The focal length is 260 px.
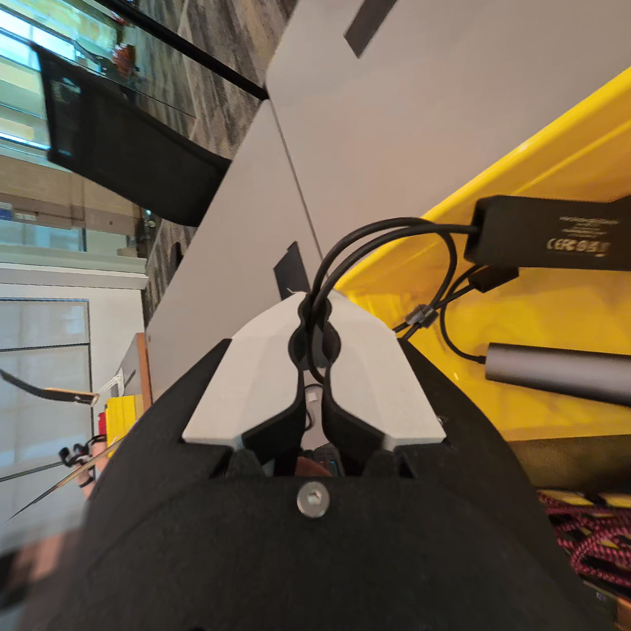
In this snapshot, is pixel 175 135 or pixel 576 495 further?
pixel 175 135

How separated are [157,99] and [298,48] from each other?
4.604 metres

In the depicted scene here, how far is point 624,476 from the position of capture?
0.514 feet

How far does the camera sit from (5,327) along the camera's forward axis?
3.438 m

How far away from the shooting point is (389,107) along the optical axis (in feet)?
0.901

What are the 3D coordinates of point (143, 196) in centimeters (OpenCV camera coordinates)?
(-59.7, -41.4, 91.8)

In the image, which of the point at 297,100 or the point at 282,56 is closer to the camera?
the point at 297,100

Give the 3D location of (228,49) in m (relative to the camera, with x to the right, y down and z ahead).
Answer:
(-0.678, -2.076, 2.063)

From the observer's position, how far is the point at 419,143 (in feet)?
0.825

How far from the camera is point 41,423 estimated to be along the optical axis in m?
3.322

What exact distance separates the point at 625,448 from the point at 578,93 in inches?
8.83

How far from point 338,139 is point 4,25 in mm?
6853

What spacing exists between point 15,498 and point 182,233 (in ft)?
11.656

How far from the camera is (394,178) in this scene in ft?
0.896

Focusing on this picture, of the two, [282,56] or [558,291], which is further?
[282,56]

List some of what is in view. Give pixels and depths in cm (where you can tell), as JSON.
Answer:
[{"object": "yellow bin", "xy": [532, 314], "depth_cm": 18.9}, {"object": "black cable", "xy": [350, 259]}]

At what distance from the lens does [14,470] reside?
10.026 ft

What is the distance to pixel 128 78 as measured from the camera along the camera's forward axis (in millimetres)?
4174
